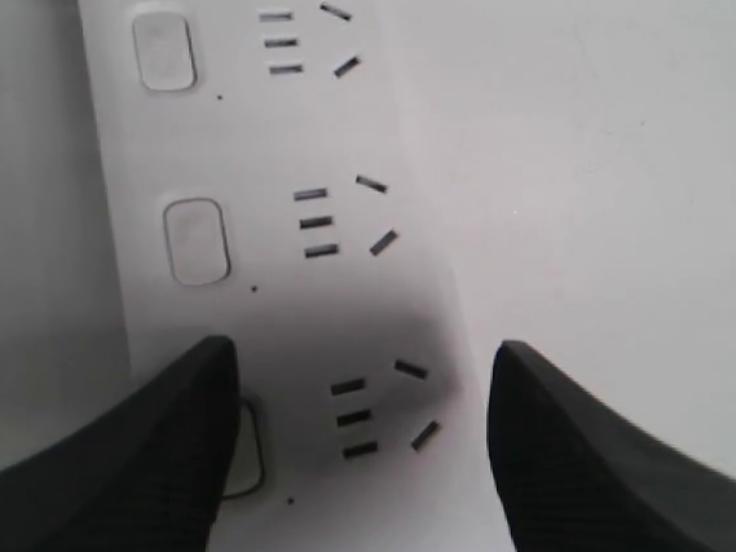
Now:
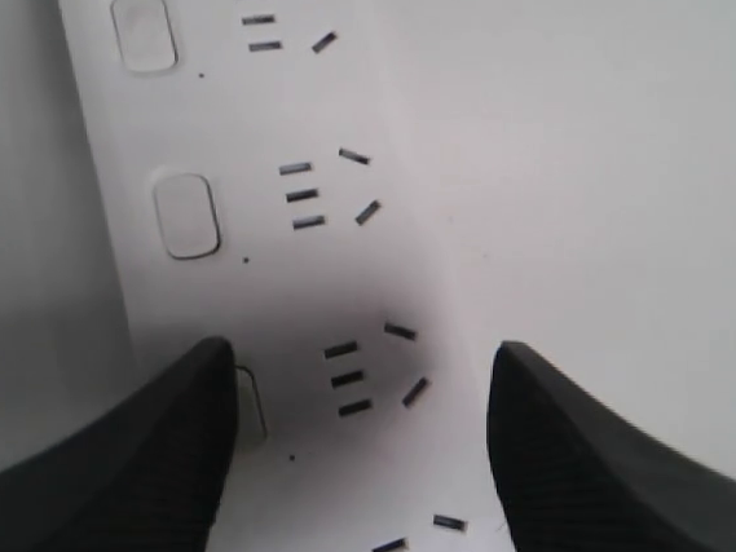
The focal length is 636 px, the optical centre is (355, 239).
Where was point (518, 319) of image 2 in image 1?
hidden
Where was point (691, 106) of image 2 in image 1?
out of view
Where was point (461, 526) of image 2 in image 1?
out of view
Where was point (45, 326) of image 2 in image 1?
hidden
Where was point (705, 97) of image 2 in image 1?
out of view
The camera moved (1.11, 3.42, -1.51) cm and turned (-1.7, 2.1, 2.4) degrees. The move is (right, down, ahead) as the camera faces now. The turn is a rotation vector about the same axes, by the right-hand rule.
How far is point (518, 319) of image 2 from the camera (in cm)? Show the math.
In image 1: hidden, so can't triangulate
Estimated depth ~ 18.2 cm
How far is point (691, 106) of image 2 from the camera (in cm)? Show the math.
In image 1: out of view, so can't triangulate
Estimated depth ~ 21.1 cm
